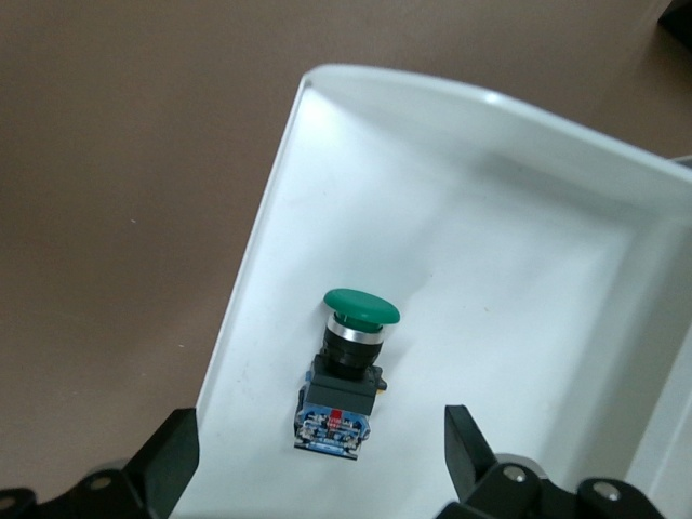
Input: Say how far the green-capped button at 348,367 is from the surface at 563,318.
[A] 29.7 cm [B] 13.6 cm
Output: B
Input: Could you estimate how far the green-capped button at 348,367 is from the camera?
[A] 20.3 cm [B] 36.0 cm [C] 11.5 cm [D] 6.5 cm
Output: A
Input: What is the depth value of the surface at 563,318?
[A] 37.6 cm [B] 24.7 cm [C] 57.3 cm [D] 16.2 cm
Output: B
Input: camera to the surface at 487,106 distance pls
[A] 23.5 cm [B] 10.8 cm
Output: A
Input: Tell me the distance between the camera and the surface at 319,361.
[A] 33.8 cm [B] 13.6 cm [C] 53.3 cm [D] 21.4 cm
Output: D
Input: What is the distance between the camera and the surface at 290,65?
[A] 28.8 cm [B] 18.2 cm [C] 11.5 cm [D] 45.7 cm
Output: A
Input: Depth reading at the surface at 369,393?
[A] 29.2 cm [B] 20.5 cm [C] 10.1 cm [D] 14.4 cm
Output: B
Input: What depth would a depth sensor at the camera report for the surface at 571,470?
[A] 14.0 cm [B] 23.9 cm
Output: B
